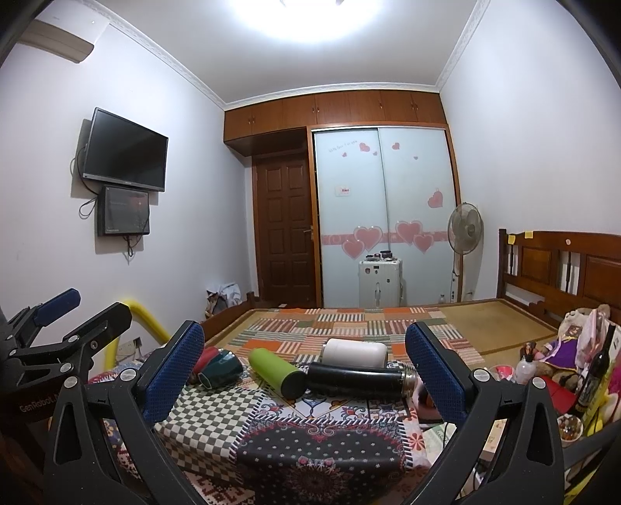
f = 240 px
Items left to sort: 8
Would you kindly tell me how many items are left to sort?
8 items.

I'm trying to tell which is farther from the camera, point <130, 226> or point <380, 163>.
point <380, 163>

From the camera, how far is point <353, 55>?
approx. 1.57 metres

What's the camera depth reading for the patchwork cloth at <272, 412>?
approx. 0.37 metres

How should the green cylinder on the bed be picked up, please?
Please grip it gently around its middle and keep it level, since it could roll.

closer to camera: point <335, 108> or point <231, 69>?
point <231, 69>

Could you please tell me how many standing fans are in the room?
There is one standing fan.

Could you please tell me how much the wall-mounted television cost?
Sorry, I can't tell from a photo.

